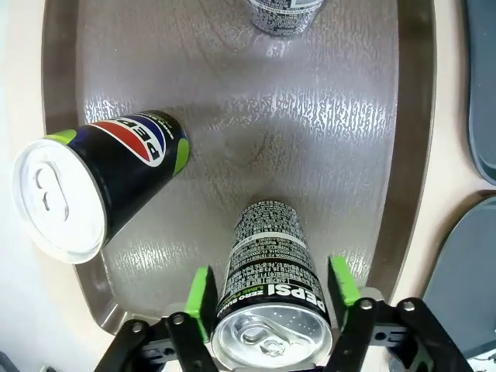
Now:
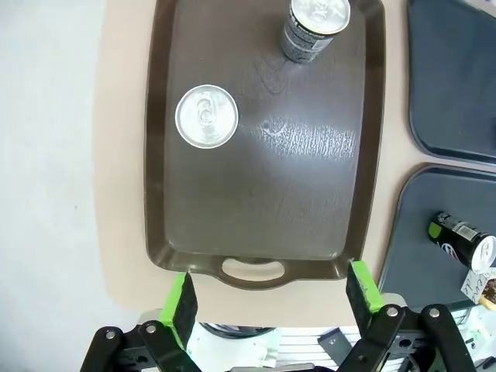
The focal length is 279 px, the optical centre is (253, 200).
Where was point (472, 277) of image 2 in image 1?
out of view
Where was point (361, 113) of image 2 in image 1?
[393, 120]
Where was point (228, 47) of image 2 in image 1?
[156, 24]
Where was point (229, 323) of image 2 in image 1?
out of view
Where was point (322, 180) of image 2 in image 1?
[325, 231]
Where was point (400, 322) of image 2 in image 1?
on the gripper
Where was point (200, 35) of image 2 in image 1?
[114, 13]
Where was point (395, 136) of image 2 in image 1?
[444, 155]
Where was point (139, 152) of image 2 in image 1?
hidden
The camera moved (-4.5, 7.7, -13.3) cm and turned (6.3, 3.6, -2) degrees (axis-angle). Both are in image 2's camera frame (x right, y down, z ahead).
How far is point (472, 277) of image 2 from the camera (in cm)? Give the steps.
Same point in image 1: out of view, so can't triangulate
Depth by eye ≈ 39.1 cm
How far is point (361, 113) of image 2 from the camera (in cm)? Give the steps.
Same point in image 1: (393, 120)
Lens distortion: too large to triangulate
Depth by eye ≈ 32.9 cm
